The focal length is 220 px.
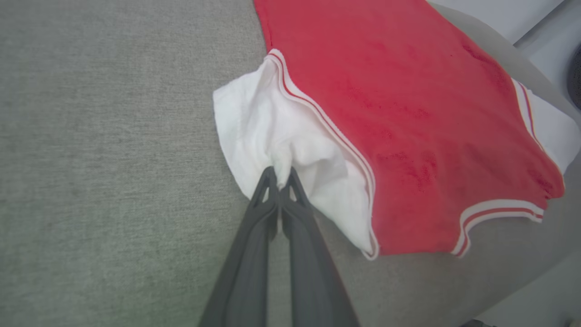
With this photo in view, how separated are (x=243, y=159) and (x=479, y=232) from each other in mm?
206

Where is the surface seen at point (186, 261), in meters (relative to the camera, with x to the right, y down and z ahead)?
(-0.054, 0.056, 0.115)

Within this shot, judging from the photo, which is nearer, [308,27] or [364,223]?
[364,223]

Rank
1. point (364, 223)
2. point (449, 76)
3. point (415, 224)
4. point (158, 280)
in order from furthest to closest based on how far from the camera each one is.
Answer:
1. point (449, 76)
2. point (415, 224)
3. point (364, 223)
4. point (158, 280)

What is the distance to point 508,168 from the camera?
211mm

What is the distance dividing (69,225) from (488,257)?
11.32 inches

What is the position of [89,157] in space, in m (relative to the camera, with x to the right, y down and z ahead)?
(-0.110, 0.002, 0.119)

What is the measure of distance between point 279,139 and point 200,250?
7.6cm

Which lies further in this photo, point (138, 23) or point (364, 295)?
point (138, 23)

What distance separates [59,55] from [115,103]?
5.8 centimetres

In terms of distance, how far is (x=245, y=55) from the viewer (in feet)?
0.605

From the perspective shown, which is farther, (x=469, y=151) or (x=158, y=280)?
(x=469, y=151)

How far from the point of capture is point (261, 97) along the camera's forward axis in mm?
155

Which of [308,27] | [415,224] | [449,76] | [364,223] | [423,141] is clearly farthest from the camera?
[449,76]

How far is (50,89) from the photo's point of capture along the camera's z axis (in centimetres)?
12.8

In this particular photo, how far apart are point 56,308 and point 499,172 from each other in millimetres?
331

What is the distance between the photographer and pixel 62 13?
0.159 metres

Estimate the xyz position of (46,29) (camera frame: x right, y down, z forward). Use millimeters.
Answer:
(-174, -90, 148)

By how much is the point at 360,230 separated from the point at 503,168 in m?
0.188

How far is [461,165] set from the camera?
19.3cm

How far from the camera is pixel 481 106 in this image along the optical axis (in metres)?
0.245

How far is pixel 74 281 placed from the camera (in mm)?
97

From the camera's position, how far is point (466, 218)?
0.174 m
